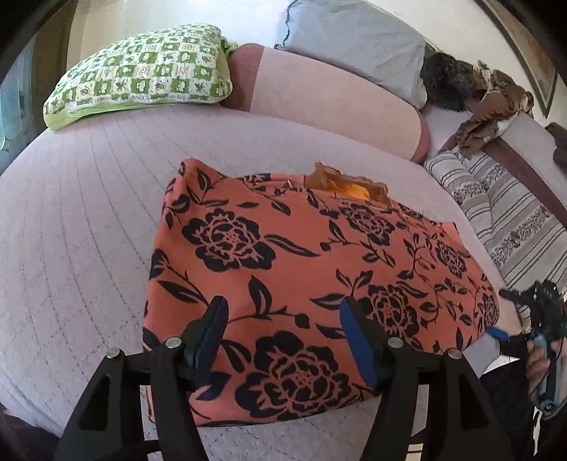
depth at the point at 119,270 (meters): 0.149
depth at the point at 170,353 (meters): 0.065
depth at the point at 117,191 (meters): 0.203
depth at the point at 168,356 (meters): 0.063
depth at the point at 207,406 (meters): 0.094
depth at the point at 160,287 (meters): 0.124
